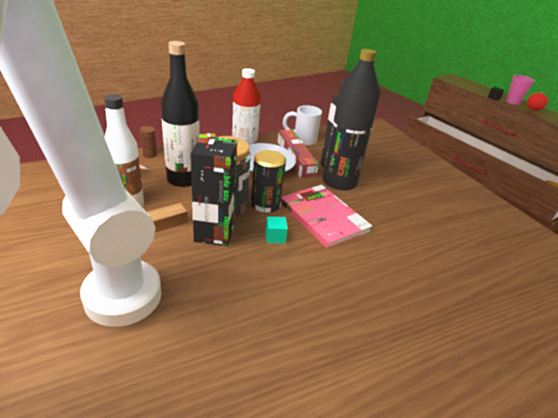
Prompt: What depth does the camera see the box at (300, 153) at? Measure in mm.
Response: 1010 mm.

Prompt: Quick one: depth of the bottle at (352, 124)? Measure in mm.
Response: 864 mm.

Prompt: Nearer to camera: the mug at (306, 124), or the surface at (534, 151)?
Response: The mug at (306, 124).

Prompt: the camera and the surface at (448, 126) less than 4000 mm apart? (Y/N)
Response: Y.

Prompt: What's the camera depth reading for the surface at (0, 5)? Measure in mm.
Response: 286 mm.

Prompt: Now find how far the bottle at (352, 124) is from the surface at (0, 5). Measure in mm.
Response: 679 mm.

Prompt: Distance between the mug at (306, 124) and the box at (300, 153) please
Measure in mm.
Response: 130 mm.

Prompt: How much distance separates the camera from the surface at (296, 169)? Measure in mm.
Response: 1008 mm.

